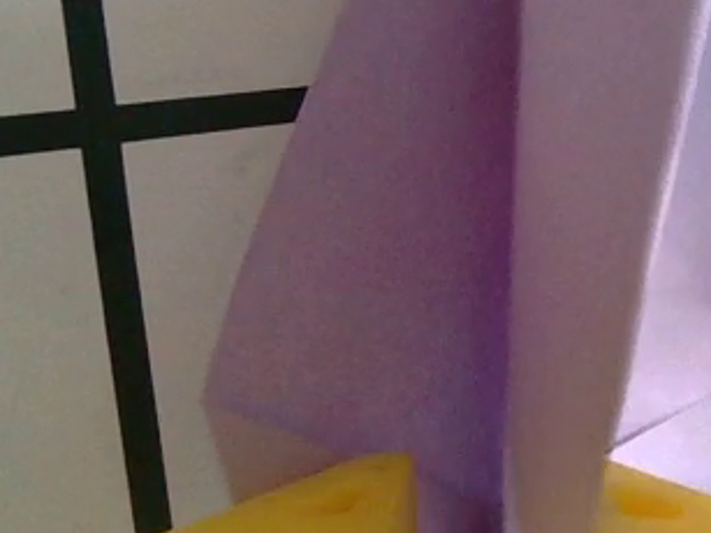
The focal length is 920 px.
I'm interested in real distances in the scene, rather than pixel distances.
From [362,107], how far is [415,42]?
0.40 inches

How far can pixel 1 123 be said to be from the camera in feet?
0.310

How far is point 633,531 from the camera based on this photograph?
0.074 meters

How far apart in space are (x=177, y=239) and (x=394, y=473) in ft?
0.116

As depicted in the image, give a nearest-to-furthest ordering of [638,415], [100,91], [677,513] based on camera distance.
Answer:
[677,513] < [100,91] < [638,415]

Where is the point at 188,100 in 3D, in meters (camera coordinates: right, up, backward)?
(-0.018, 0.018, -0.101)

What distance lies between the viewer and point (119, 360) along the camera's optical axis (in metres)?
0.103

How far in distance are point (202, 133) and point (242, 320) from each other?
0.071 feet

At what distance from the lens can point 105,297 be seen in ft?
0.332

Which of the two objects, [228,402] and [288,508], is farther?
[228,402]

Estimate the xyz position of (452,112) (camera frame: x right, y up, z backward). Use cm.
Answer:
(1.2, 1.8, -10.8)

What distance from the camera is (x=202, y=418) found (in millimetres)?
108

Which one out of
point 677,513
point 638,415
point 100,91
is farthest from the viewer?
point 638,415

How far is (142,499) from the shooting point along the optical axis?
10.7cm

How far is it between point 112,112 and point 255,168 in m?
0.017

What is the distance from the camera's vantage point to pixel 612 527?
0.247 ft

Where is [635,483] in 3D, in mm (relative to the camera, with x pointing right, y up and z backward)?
(25, -20, -83)

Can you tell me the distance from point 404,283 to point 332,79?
0.082 feet

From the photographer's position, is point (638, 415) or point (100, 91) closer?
point (100, 91)

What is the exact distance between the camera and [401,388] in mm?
109

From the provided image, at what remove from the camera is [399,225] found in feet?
0.353

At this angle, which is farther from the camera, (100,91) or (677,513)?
(100,91)
